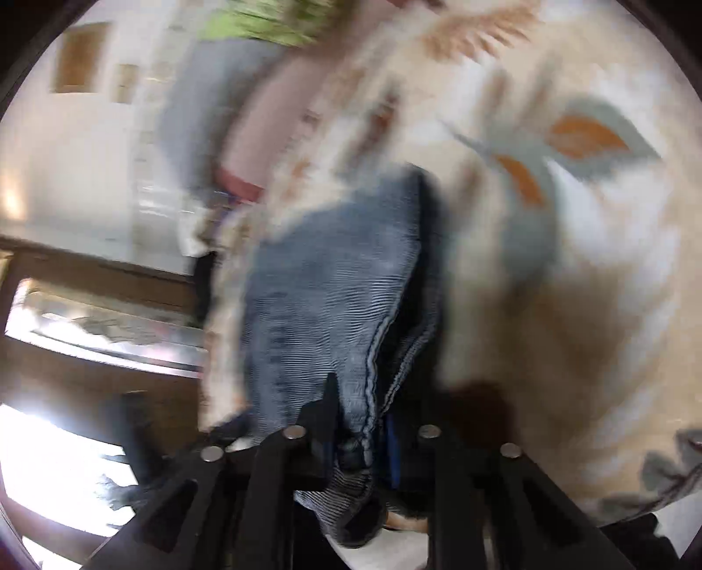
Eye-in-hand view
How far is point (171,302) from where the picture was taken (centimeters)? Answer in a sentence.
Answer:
The camera sees point (171,302) at a depth of 129.5 cm.
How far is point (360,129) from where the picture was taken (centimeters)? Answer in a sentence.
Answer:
The camera sees point (360,129) at a depth of 27.9 cm.
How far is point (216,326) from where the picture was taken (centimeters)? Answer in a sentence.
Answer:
The camera sees point (216,326) at a depth of 78.2 cm.
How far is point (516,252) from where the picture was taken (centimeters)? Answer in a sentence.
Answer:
The camera sees point (516,252) at a depth of 10.9 cm.
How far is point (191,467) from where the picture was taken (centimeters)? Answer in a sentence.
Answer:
The camera sees point (191,467) at a depth of 5.6 cm.
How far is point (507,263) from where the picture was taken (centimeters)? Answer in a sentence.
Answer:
The camera sees point (507,263) at a depth of 11.2 cm.
